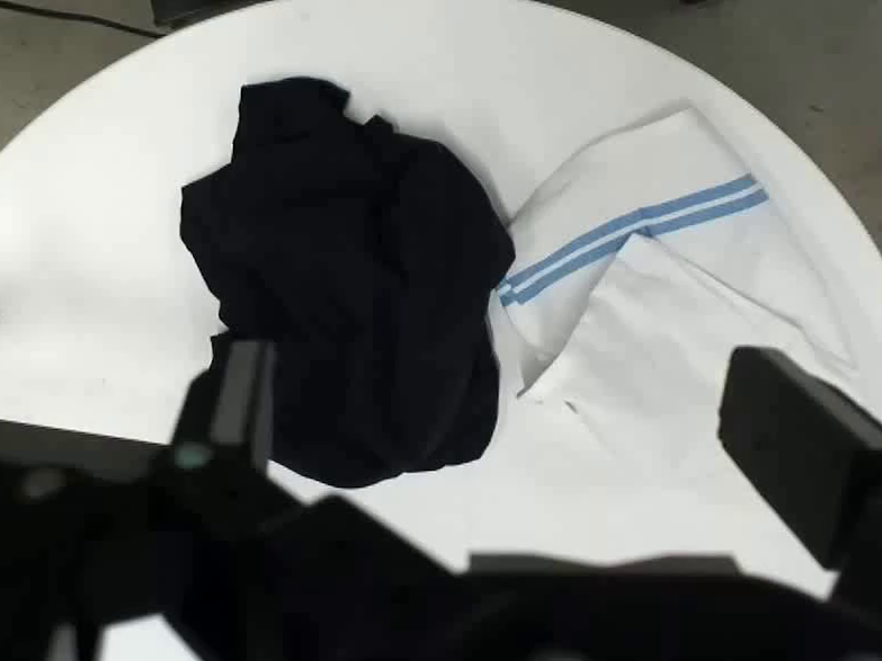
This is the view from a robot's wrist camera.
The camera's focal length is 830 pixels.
<question>Quick check: is the black cloth seen at [344, 235] too wide for fingers that open to 500 millimetres? Return a boolean.</question>
<answer>false</answer>
<question>Horizontal position check: is the black cloth seen at [344, 235] right or left of the white towel seen at [655, 181] in the image?</question>
<answer>left</answer>
